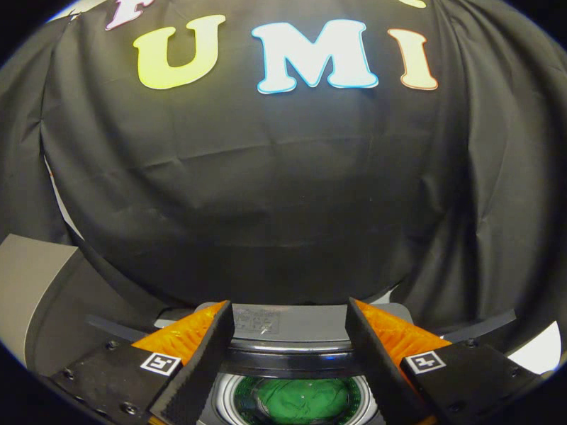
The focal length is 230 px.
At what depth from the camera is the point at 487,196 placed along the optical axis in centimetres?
51.6

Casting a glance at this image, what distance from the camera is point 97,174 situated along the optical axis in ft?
2.12

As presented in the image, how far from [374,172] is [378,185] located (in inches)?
2.17

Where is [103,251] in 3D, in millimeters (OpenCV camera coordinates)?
(-792, 190, 775)

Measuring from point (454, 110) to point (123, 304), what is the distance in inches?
66.79

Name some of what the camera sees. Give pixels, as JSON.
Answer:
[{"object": "washing machine", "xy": [288, 338]}]

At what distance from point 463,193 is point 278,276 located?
0.81 meters

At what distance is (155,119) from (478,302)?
1299 millimetres

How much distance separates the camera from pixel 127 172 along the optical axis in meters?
0.68

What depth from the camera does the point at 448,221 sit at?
29.88 inches

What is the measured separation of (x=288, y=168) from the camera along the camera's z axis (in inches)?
27.26

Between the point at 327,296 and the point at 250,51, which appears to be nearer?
the point at 250,51

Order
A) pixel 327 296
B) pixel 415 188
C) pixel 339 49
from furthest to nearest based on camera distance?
pixel 327 296
pixel 415 188
pixel 339 49

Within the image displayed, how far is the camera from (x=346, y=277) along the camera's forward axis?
0.93 meters

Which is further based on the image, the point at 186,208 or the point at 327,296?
the point at 327,296

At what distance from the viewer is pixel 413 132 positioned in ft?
2.12

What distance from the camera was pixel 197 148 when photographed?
0.66 meters

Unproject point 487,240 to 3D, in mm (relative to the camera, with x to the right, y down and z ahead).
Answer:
(645, 98, 517)
